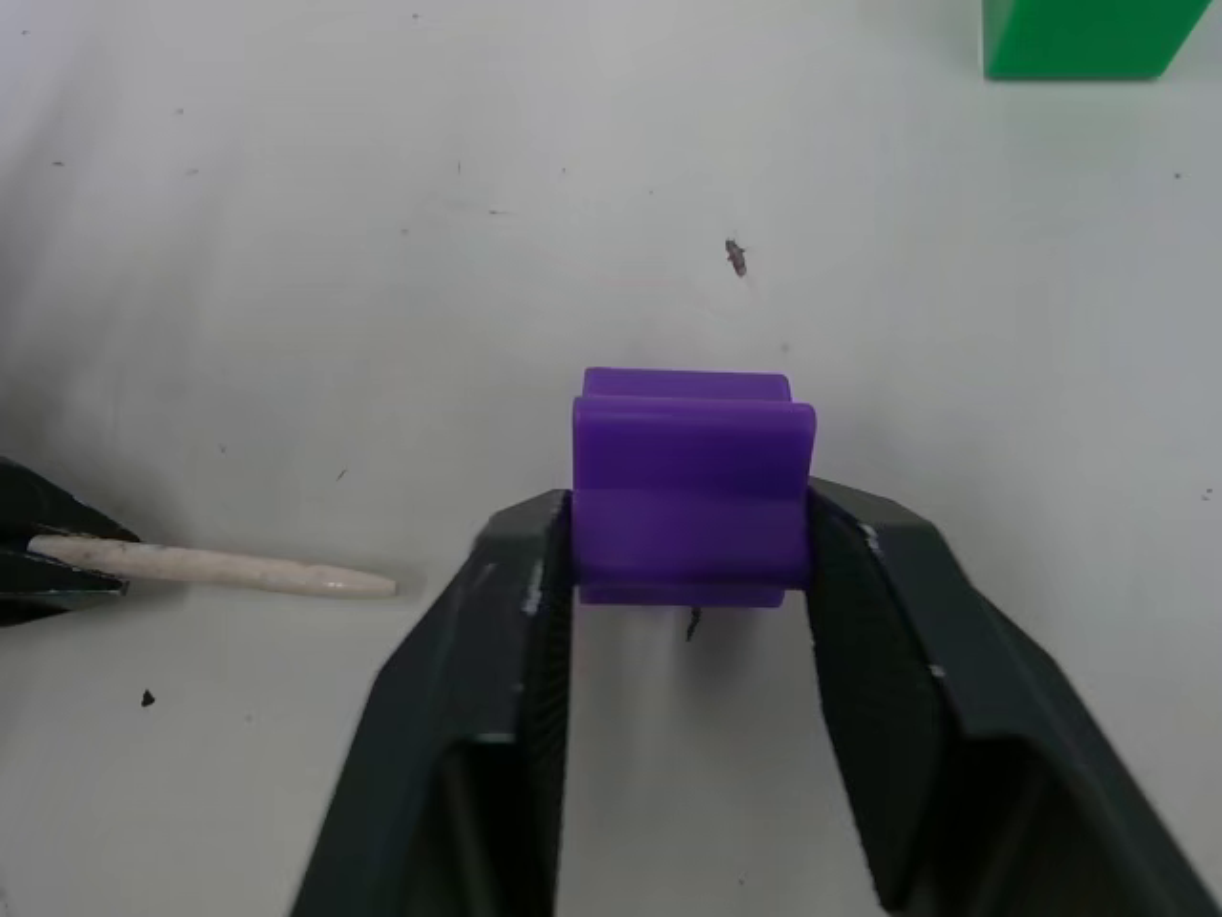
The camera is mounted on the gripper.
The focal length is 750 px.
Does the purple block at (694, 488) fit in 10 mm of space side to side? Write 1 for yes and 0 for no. 0
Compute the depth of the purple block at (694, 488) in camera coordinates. 0.090 m
